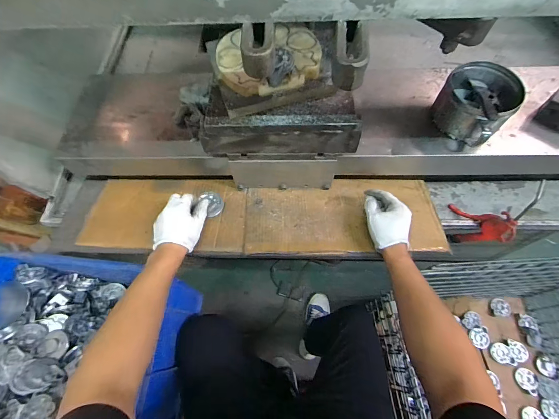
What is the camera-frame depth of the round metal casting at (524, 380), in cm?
104.0
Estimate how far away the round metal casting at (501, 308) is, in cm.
113.2
